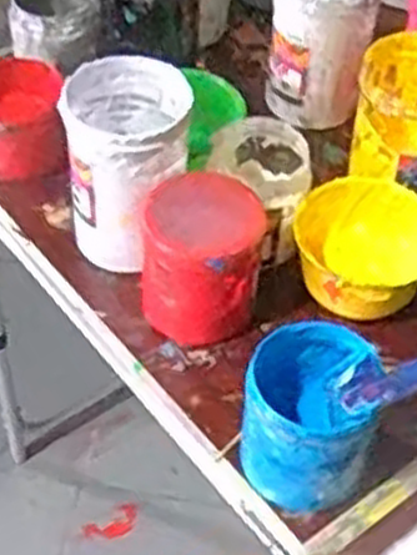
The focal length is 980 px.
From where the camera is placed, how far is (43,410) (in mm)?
1475

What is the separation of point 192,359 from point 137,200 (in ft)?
0.427

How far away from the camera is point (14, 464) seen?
1499 millimetres

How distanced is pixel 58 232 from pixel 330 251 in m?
0.236

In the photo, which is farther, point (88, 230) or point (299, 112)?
point (299, 112)

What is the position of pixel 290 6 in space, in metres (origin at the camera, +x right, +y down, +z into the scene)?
(0.071, -0.234, 0.841)

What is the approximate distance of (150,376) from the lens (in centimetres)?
73.2

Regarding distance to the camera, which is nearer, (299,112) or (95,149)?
(95,149)

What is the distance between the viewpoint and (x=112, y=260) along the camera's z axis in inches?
31.09

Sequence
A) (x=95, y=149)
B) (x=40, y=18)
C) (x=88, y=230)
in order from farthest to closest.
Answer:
1. (x=40, y=18)
2. (x=88, y=230)
3. (x=95, y=149)

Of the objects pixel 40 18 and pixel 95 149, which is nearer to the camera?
pixel 95 149

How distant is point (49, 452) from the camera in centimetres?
148.1

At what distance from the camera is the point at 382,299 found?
74.3cm

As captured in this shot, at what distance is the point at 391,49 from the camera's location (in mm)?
809

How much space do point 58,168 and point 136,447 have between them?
76.3cm

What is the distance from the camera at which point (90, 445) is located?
58.77 inches

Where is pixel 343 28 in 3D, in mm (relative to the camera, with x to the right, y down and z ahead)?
(119, -220, 856)

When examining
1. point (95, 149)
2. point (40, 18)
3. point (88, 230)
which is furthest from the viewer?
point (40, 18)

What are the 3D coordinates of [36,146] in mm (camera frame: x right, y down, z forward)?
(-147, -112, 833)

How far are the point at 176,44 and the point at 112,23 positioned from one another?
6.3cm

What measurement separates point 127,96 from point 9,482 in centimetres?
88.7

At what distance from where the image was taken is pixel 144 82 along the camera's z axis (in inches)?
29.94

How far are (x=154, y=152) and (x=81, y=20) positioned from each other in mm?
246
